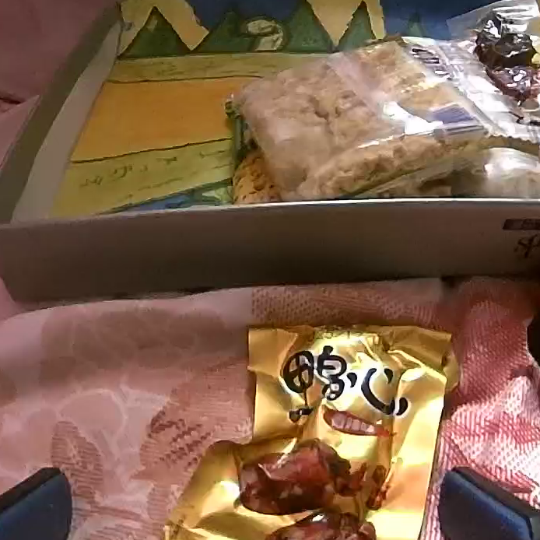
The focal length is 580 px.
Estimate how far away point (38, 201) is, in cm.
22.7
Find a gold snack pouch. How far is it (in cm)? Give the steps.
Position in the image: (292, 528)
Edges: (205, 453), (425, 504)
Span in the image = sqrt((425 - 205)^2 + (504 - 453)^2) = 226 px
Physical span ≈ 6.0 cm
Depth = focal length * physical span / span in the image = 580 * 6.0 / 226 = 15.4 cm
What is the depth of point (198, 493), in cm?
14.8
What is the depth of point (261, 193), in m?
0.213
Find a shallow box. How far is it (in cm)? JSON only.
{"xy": [128, 127], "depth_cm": 28.0}
